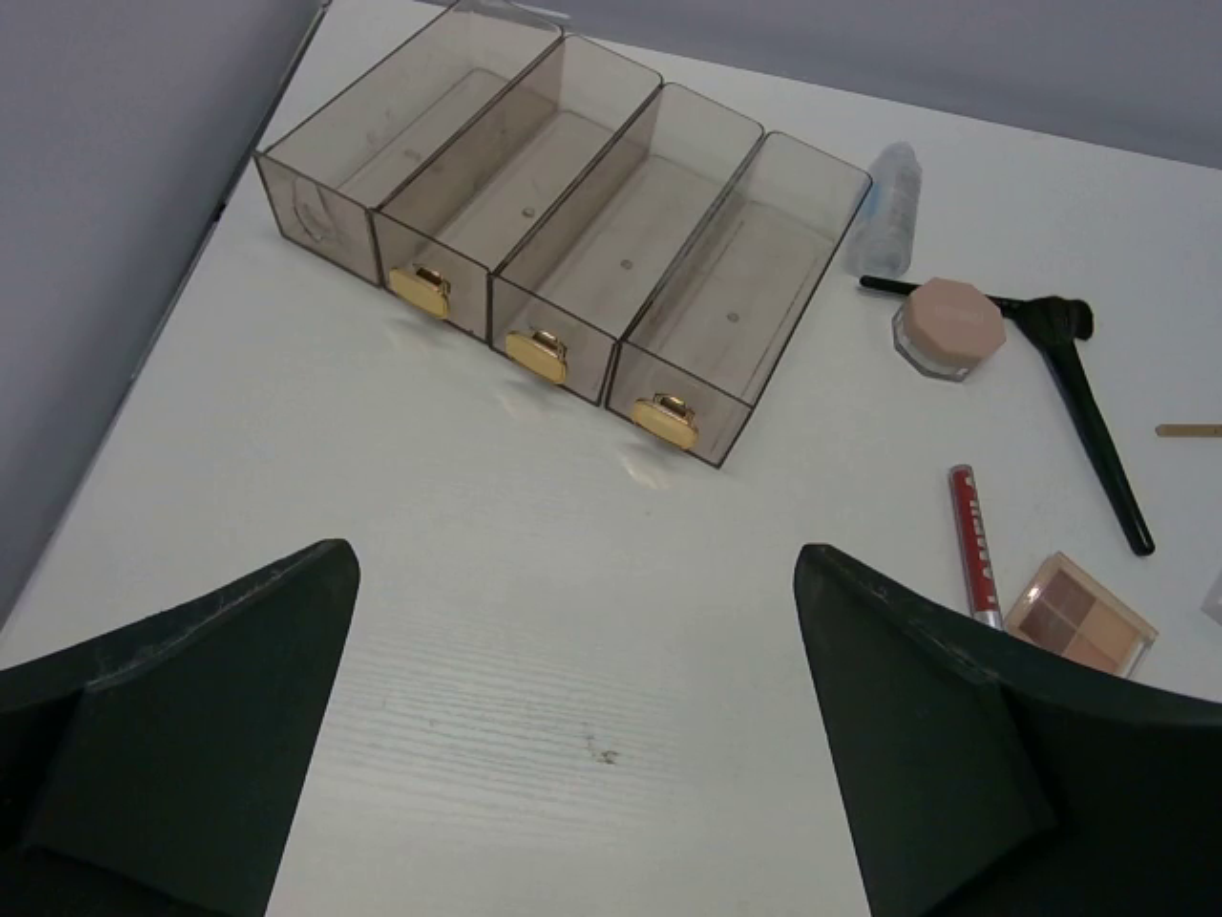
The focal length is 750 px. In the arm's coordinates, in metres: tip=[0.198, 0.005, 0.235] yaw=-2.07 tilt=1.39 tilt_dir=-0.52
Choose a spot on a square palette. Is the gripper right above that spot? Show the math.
Square palette: pixel (1066, 612)
Spot straight below the gripper: (527, 743)
Gap right in the image ≈ 0.297 m
Gap up in the image ≈ 0.076 m
Image right, in the arm's axes = (cos(yaw), sin(yaw)) = (cos(-2.07), sin(-2.07)) = (-0.479, -0.878)
Image up, in the arm's axes = (-sin(yaw), cos(yaw)) = (0.878, -0.479)
Move = gap right * image right + gap up * image up = 0.297 * (-0.479, -0.878) + 0.076 * (0.878, -0.479) = (-0.076, -0.297) m
Goal = tip + move = (0.198, 0.005) + (-0.076, -0.297) = (0.122, -0.292) m
Distance to move = sqrt((-0.076)^2 + (-0.297)^2) = 0.307 m
Lined up (within 0.02 m)? 0.307 >= 0.02, so no
